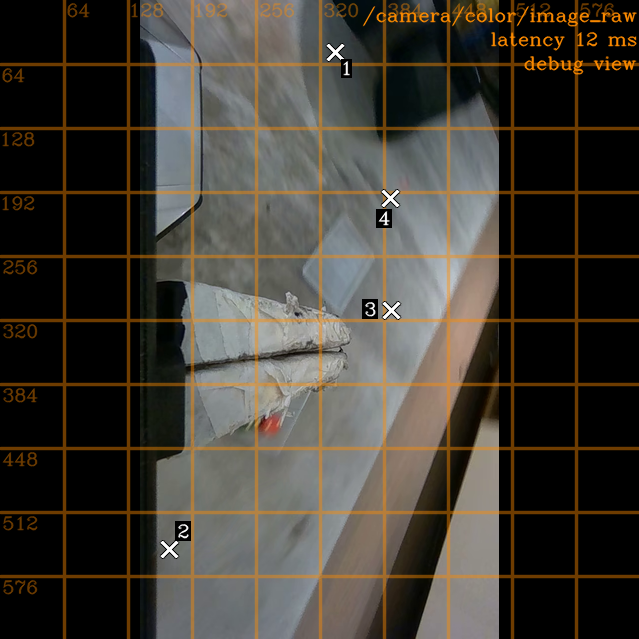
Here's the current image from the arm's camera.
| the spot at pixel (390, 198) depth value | 46.3 in |
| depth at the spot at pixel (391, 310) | 44.7 in |
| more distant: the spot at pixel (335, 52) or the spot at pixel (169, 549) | the spot at pixel (335, 52) |
